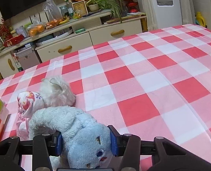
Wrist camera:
Q1. Is it the case that the light blue plush toy at (x=83, y=135) is closer to the camera than the small floral cloth toy at (x=27, y=104)?
A1. Yes.

Q2. Distance from camera: which is greater, the white fluffy toy at (x=57, y=92) or pixel (x=20, y=18)?
A2. Pixel (x=20, y=18).

Q3. Going by depth from the camera, is pixel (x=122, y=56) the nearer one relative to the red-and-white checked tablecloth at (x=144, y=90)?
A3. No.

Q4. camera to pixel (x=93, y=58) distance pls
Roughly is fine. Don't use digits.
A4. Three hundred ninety-eight millimetres.

